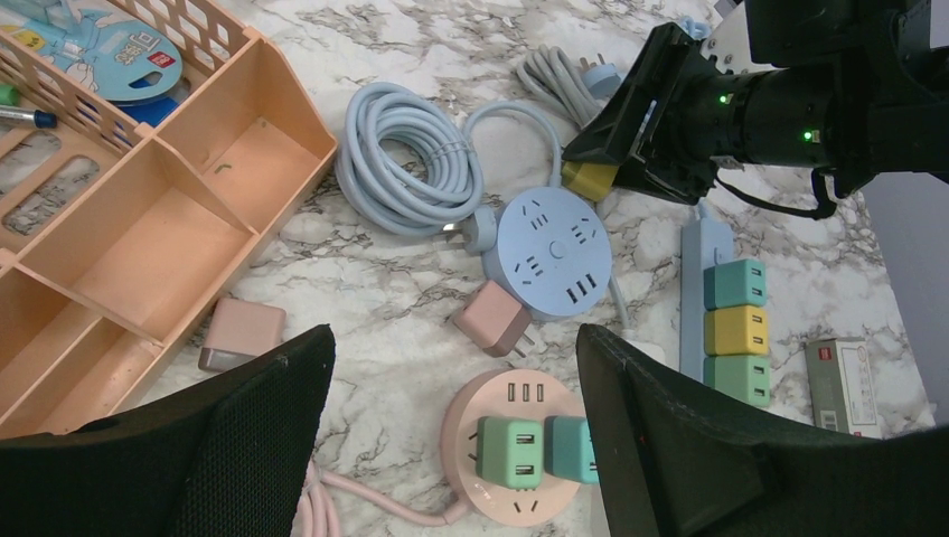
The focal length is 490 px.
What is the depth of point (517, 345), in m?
0.39
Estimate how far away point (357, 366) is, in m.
0.34
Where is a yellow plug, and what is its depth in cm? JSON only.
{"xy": [588, 178], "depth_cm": 41.9}
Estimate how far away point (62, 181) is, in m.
0.29
